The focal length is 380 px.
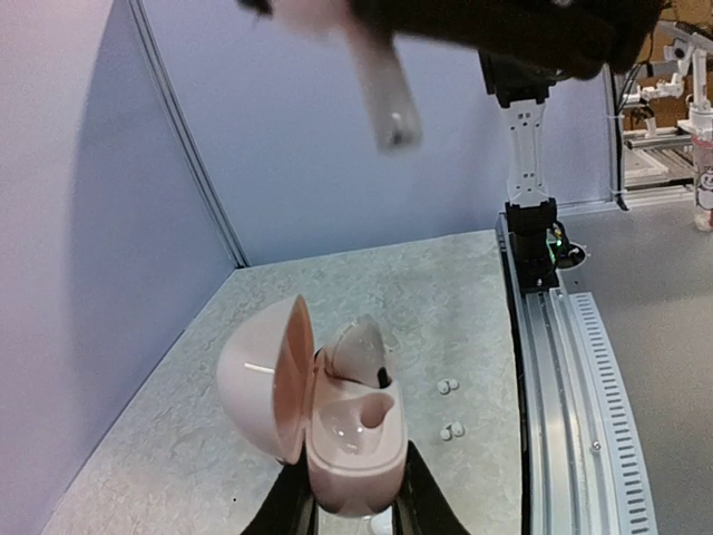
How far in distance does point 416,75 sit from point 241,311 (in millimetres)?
641

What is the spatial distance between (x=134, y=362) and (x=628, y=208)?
1.127m

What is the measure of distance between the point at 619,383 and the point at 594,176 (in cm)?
53.2

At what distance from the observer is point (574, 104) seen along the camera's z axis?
0.656m

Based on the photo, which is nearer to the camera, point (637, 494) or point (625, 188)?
point (637, 494)

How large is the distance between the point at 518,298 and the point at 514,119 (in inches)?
11.34

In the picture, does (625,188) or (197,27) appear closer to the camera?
(625,188)

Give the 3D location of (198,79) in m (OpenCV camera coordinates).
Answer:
(-0.394, -0.463, 0.837)

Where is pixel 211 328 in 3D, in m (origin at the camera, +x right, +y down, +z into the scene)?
(-0.319, 0.149, 0.801)

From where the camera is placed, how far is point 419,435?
427 mm

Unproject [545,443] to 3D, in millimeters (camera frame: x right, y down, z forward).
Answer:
(215, 203, 355)

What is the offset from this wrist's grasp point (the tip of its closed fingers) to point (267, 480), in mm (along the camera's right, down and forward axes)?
(-110, 228, 330)

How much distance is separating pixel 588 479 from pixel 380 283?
52.7 centimetres

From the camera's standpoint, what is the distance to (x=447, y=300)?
2.096 feet

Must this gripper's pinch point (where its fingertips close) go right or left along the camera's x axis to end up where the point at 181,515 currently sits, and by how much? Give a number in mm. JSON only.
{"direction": "left", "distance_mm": 232}

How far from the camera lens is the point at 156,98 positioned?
0.837m

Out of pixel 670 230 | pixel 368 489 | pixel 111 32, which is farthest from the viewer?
pixel 111 32

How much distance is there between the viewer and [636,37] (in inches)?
2.80

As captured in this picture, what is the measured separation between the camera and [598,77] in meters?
0.608

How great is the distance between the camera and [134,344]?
27.79 inches

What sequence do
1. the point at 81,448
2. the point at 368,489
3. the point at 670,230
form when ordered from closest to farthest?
1. the point at 368,489
2. the point at 81,448
3. the point at 670,230

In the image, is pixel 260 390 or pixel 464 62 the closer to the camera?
pixel 260 390

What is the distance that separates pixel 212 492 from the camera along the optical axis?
0.423 m

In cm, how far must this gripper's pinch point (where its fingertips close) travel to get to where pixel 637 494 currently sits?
37.4

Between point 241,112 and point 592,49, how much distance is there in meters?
0.915

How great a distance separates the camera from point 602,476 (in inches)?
11.46

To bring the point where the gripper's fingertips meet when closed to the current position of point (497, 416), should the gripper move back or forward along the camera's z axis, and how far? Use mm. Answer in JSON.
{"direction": "forward", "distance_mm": 319}
